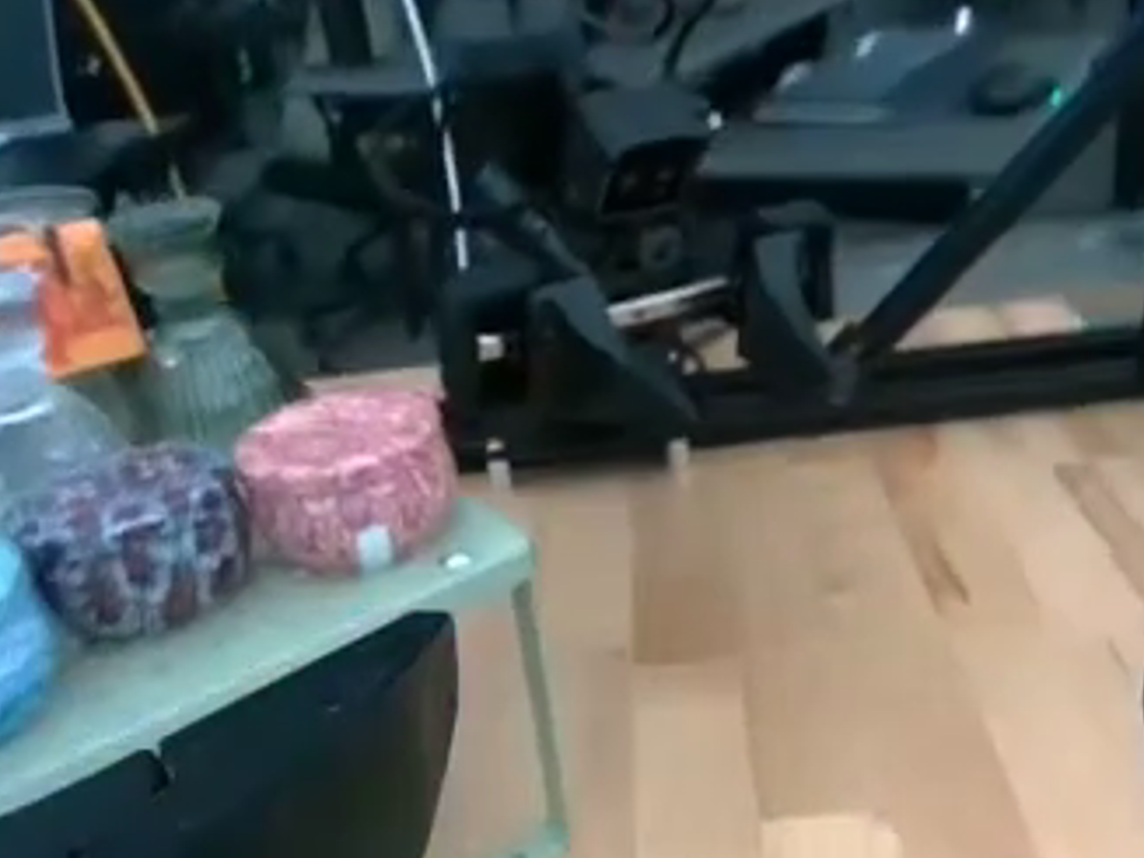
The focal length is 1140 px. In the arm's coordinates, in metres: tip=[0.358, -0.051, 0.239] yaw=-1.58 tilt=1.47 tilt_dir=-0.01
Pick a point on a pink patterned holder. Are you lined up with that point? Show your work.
Pink patterned holder: pixel (344, 457)
Where the gripper would land, going straight down: below the image
Offset right in the image ≈ -0.117 m
Offset up in the image ≈ 0.207 m
Image right, in the arm's axes = (cos(yaw), sin(yaw)) = (cos(-1.58), sin(-1.58)) = (-0.009, -1.000)
Image up, in the arm's axes = (-sin(yaw), cos(yaw)) = (1.000, -0.009)
Move = offset right × image right + offset up × image up = -0.117 × (-0.009, -1.000) + 0.207 × (1.000, -0.009) = (0.208, 0.115) m
Goal = tip + move = (0.358, -0.051) + (0.208, 0.115) = (0.566, 0.064) m
Length of the move = √(0.208² + 0.115²) = 0.238 m
Lined up (within 0.02 m)? 0.238 ≥ 0.02, so no
